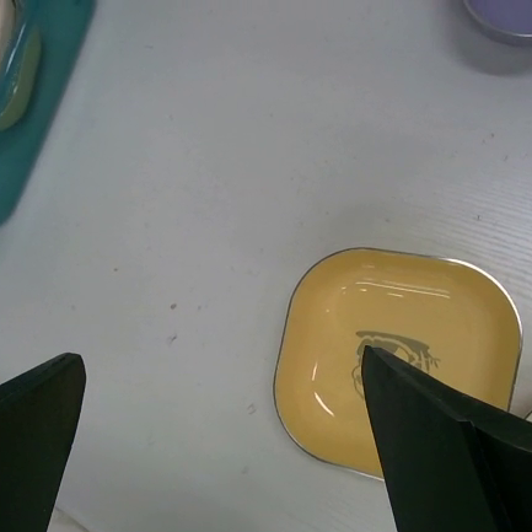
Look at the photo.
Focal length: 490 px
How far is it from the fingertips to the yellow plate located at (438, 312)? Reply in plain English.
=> Roughly 8.7 inches.
